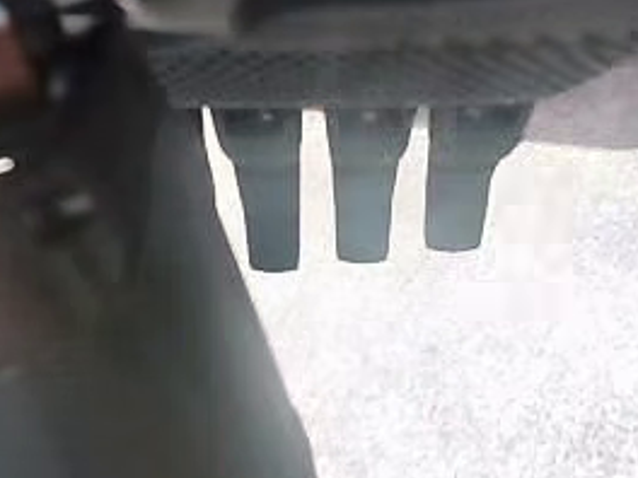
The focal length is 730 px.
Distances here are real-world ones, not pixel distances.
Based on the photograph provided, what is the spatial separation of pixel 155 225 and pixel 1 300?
12 mm

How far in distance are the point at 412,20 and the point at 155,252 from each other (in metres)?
0.028

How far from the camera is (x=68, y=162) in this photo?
51 mm

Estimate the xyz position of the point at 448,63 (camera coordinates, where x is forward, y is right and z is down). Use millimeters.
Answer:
(71, 12, -16)

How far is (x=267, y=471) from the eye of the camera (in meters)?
0.066

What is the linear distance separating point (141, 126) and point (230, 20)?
0.037 ft

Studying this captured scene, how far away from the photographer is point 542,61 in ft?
0.234

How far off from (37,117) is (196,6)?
0.015 metres

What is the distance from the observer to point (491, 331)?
1.960ft

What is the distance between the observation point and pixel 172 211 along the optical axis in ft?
0.186

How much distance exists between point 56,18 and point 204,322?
0.025 m

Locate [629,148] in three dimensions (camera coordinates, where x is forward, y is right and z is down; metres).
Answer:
(0.658, 0.272, -0.078)

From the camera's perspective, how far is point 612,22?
64 millimetres

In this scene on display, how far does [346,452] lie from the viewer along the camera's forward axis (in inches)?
22.80

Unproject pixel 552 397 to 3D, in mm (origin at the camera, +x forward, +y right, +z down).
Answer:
(547, 176, 121)

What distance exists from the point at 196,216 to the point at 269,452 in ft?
0.076

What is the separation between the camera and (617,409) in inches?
20.68

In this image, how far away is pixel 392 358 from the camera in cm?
61.6
